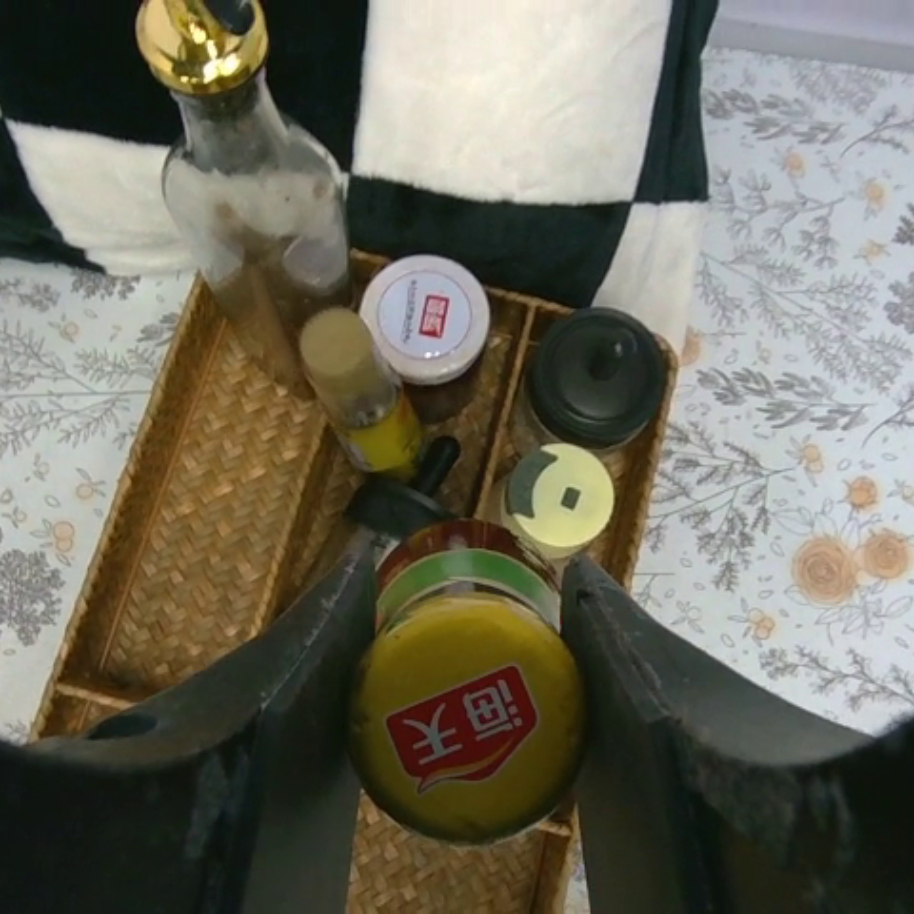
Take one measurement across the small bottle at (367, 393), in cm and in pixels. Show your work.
Actual size: about 3.4 cm
Opposite edges: (325, 414), (397, 379)
Size in the image = sqrt((397 - 325)^2 + (414 - 379)^2) = 80 px
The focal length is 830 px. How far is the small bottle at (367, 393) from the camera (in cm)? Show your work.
Depth = focal length * actual size / size in the image = 830 * 3.4 / 80 = 35.3 cm
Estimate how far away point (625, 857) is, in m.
0.089
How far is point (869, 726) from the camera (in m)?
0.462
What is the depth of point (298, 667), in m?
0.091
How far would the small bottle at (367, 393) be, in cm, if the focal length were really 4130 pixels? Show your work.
Depth = focal length * actual size / size in the image = 4130 * 3.4 / 80 = 175.5 cm
